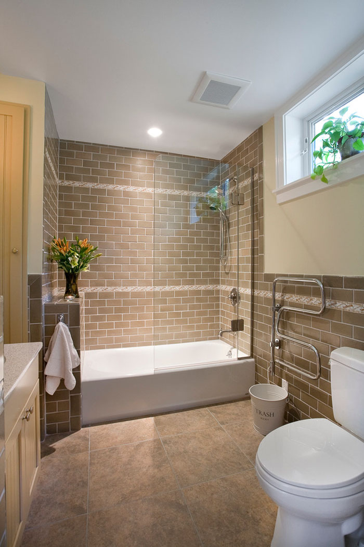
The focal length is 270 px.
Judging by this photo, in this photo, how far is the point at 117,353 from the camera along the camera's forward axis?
3082 mm

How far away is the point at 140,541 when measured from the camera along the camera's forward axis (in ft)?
4.39

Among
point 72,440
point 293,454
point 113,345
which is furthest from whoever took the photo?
point 113,345

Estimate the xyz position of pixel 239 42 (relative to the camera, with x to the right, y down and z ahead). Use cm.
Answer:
(37, -147, 173)

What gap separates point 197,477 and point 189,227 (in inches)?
79.9

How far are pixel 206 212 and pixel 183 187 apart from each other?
36 cm

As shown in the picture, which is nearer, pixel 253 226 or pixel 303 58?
pixel 303 58

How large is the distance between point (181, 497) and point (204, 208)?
2349 millimetres

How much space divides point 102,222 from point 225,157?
1735 mm

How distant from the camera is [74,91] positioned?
7.27 feet

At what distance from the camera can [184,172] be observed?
2.69m

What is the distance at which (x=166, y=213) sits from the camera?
2.64 metres

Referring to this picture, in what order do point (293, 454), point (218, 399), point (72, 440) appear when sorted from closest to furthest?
point (293, 454) → point (72, 440) → point (218, 399)

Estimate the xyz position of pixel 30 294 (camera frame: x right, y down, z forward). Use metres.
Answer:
(-1.16, 0.16, 2.07)

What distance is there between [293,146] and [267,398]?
222cm

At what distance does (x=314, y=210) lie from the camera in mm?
2043

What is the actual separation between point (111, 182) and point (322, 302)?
259 cm

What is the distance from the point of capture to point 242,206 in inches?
114

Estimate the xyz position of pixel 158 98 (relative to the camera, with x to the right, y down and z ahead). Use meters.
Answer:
(-0.20, -1.48, 2.30)

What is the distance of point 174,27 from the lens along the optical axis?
5.33 ft

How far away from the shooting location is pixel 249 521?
144cm

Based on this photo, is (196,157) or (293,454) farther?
(196,157)
